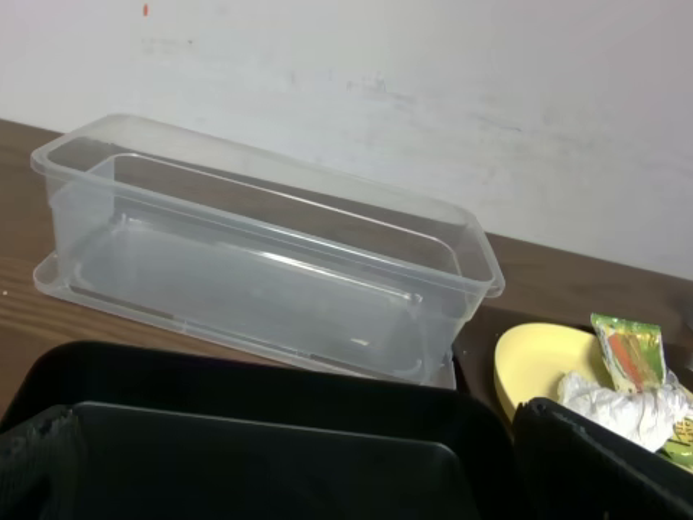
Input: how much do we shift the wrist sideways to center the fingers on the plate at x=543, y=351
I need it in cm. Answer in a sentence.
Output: To line the gripper up with the plate, it needs to move 21.8 cm to the right.
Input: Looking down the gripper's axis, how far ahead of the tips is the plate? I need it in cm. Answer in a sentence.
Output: Measured along the approach axis, the fingertips are short of the plate by 26.3 cm.
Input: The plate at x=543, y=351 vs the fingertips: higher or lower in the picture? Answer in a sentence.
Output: In the picture, the plate at x=543, y=351 appears higher than the fingertips.
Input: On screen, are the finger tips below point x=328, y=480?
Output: No.
